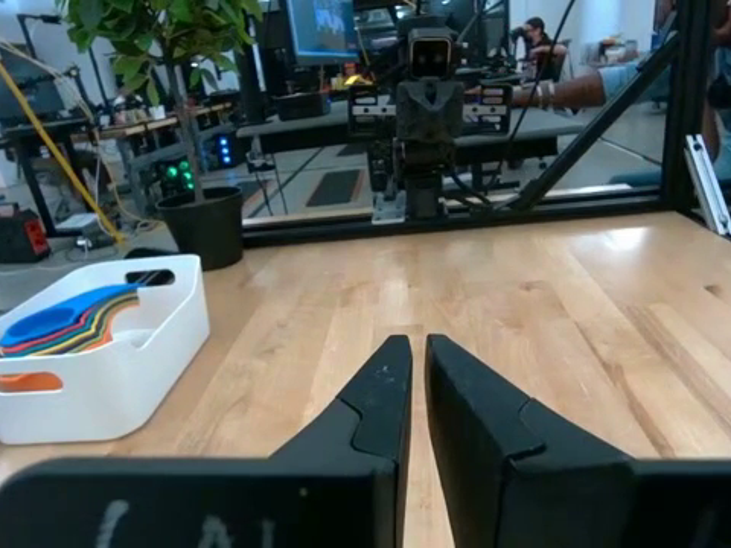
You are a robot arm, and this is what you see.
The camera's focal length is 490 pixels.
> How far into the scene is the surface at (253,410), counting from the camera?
About 396 millimeters from the camera.
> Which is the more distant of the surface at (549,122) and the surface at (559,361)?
the surface at (549,122)
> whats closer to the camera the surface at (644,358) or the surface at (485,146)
Should be the surface at (644,358).
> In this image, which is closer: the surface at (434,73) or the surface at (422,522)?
Closer: the surface at (422,522)
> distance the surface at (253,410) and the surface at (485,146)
It's about 910 millimeters.
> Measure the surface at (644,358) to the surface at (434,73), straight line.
I'd say 368 millimeters.
